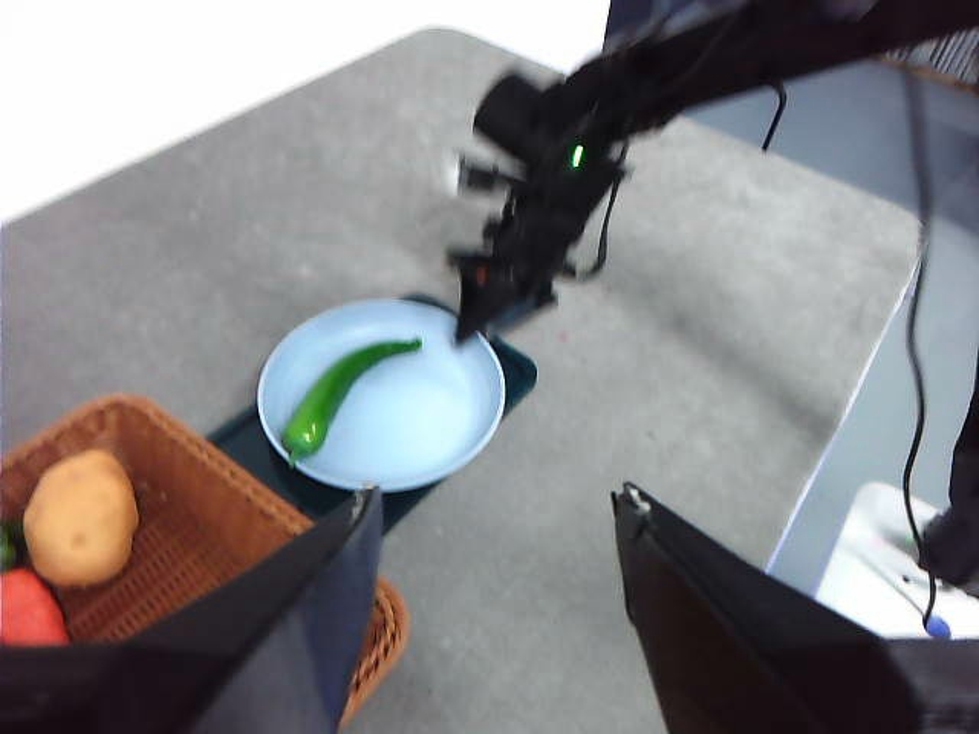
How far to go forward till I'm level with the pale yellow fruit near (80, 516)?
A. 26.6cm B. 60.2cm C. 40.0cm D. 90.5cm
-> A. 26.6cm
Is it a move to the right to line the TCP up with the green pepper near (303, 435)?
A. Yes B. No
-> B. No
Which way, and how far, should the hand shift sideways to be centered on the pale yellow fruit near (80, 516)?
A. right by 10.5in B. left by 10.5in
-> B. left by 10.5in
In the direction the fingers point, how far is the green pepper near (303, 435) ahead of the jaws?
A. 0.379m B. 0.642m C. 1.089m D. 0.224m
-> A. 0.379m
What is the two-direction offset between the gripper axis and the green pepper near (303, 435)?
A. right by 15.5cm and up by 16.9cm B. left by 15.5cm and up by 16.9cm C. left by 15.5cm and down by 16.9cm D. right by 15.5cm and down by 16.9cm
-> C. left by 15.5cm and down by 16.9cm
